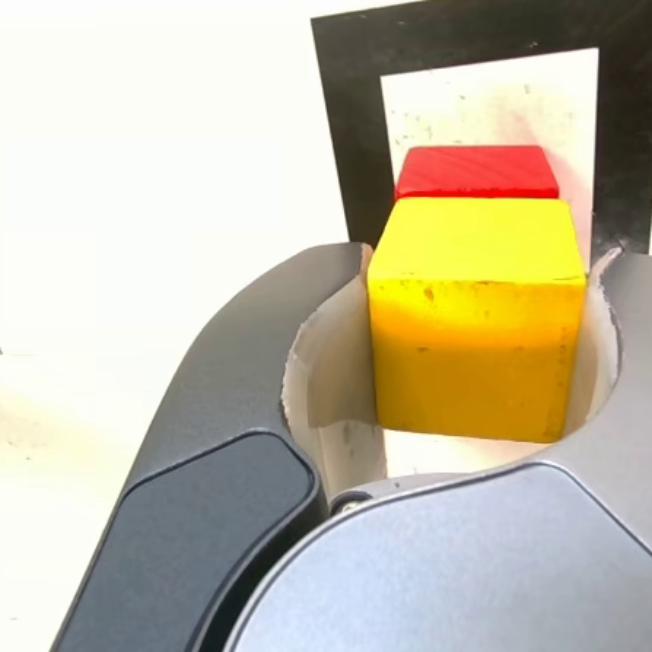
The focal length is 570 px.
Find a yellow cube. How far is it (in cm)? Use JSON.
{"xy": [474, 280], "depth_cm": 9.9}
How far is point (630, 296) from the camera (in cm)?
8.8
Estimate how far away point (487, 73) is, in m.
0.16
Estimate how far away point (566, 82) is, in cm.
16.1
